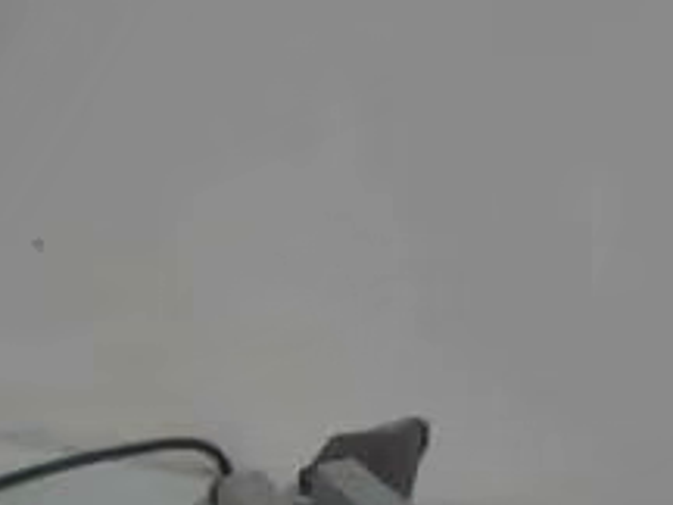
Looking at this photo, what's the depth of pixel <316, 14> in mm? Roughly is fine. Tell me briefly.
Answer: Pixel <316, 14> is at a depth of 600 millimeters.
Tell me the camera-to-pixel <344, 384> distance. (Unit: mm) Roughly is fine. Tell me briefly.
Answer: From where the picture was taken, pixel <344, 384> is about 646 millimeters away.
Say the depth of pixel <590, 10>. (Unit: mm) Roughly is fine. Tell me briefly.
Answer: Relative to the camera, pixel <590, 10> sits at a depth of 554 millimeters.
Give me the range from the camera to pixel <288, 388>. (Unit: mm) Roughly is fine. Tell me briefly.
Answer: From the viewpoint of this photo, pixel <288, 388> is 658 millimeters away.
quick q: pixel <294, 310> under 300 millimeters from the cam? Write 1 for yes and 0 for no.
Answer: 0
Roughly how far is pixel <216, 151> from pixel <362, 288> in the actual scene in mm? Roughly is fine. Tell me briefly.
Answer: The vector from pixel <216, 151> to pixel <362, 288> has a length of 117 millimeters.
